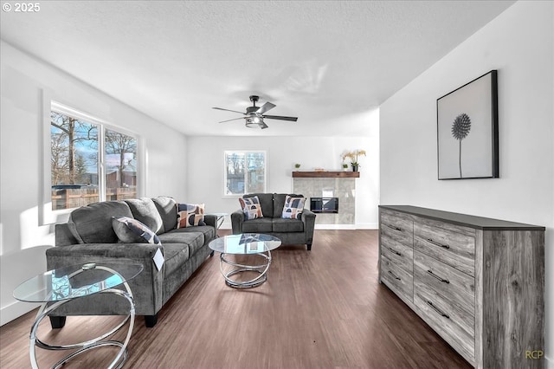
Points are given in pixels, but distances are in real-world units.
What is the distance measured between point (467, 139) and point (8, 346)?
403 centimetres

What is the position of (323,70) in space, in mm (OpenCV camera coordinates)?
(525, -1289, 2656)

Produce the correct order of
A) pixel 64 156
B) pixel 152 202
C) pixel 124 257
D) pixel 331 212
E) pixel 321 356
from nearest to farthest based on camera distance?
pixel 321 356 → pixel 124 257 → pixel 64 156 → pixel 152 202 → pixel 331 212

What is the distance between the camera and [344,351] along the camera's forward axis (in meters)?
1.71

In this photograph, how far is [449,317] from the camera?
1.69m

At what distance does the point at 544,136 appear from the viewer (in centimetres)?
147

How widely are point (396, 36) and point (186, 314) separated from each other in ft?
10.2

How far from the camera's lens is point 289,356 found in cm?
165

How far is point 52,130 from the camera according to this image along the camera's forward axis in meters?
2.73

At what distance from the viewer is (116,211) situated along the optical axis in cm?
256

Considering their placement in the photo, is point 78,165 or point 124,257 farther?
point 78,165

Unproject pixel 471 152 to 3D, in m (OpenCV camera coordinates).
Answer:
(1.66, -0.27, 2.01)

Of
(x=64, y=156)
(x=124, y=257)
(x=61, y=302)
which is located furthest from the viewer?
(x=64, y=156)

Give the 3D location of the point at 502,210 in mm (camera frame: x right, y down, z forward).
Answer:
(1671, 196, 1738)

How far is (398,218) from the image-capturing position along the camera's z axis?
244cm

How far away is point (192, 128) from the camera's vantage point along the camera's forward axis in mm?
5523

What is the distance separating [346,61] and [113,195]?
3901 mm

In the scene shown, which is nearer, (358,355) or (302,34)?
(358,355)

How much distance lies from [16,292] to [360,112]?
4638 mm

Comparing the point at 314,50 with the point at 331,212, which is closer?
the point at 314,50

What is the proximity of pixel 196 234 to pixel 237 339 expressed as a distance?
167 cm

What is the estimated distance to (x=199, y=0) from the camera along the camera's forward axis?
5.38 feet

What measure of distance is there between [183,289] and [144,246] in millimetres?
974
